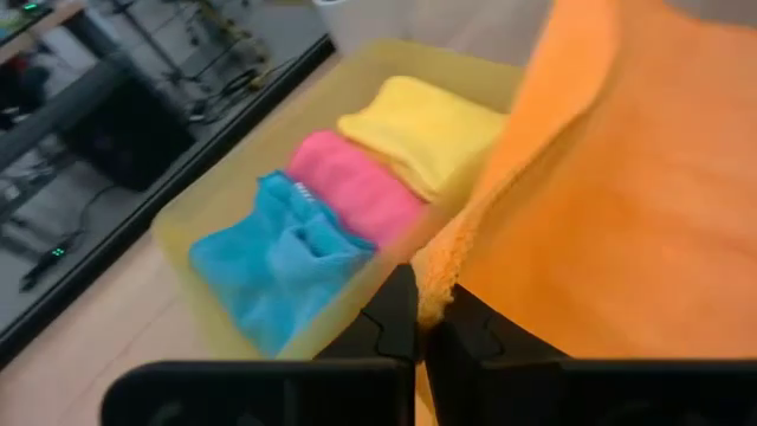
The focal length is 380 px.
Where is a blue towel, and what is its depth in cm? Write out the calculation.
Location: (277, 264)
Edge pixels: (226, 309), (328, 207)
Apparent size = sqrt((328 - 226)**2 + (309 - 207)**2) = 144 px
True size ~ 9.7 cm
Depth = focal length * true size / apparent size = 380 * 9.7 / 144 = 25.6 cm
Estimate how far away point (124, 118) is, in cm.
217.1
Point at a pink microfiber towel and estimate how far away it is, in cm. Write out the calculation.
Location: (376, 206)
Edge pixels: (334, 209), (374, 162)
Apparent size = sqrt((374 - 334)**2 + (209 - 162)**2) = 62 px
True size ~ 4.5 cm
Depth = focal length * true size / apparent size = 380 * 4.5 / 62 = 27.6 cm
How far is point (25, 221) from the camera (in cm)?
218.4
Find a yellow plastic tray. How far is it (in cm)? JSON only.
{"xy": [214, 202], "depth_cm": 34.2}
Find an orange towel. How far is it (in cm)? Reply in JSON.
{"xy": [597, 240], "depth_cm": 20.4}
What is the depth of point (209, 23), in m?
3.216
